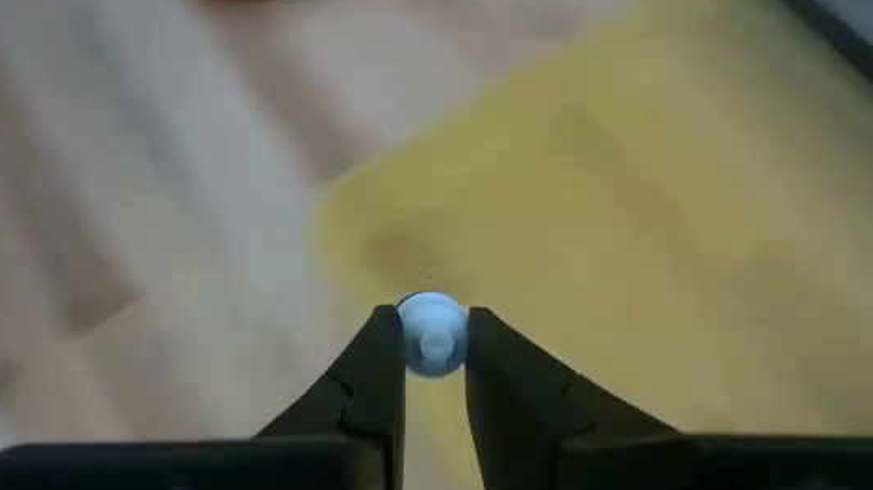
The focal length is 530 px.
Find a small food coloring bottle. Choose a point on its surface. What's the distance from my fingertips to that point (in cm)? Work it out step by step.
Where the fingertips would meet: pixel (431, 325), depth: about 10.9 cm
Small food coloring bottle: pixel (430, 333), depth: about 10.2 cm
Forward = object depth - fingertip depth = 10.2 - 10.9 = -0.7 cm
Right of the fingertips: about -0.1 cm
Down from the fingertips: about 0.0 cm
Distance = sqrt(forward^2 + right^2 + down^2) = sqrt((-0.7)^2 + (-0.1)^2 + 0.0^2) = 0.7 cm
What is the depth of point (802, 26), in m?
0.25
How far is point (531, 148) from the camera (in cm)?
25.1
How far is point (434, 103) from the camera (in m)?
0.26
